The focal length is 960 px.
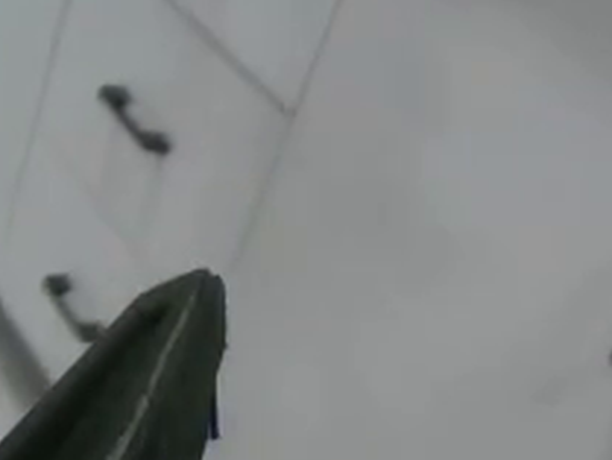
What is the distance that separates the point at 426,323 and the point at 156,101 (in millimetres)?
390

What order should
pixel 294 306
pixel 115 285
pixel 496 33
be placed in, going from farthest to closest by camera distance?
pixel 115 285, pixel 294 306, pixel 496 33

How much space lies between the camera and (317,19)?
77.4 cm

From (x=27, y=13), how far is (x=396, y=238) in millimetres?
610

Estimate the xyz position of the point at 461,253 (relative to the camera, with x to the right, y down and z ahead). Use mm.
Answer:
(106, 15, 653)

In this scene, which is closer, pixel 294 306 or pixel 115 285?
pixel 294 306

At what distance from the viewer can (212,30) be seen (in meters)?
0.882

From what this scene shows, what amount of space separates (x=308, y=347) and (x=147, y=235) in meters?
0.252

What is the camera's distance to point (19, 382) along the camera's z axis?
4.104 ft

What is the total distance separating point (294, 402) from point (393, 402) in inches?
4.55

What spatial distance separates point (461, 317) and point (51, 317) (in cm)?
59.8

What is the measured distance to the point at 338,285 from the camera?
29.56 inches

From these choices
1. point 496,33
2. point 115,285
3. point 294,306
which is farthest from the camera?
point 115,285

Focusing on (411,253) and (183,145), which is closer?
(411,253)

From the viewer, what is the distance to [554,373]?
59.1 centimetres

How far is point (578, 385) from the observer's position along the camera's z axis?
57.7cm

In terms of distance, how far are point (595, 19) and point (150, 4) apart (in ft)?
1.641

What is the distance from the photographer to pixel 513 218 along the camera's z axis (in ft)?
2.030

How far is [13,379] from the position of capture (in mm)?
1254

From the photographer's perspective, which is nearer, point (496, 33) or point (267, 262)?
point (496, 33)

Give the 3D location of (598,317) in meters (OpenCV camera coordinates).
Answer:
(0.177, 0.052, 0.566)

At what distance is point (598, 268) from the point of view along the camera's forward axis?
22.30 inches

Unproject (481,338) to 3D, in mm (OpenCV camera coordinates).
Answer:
(118, 72, 638)
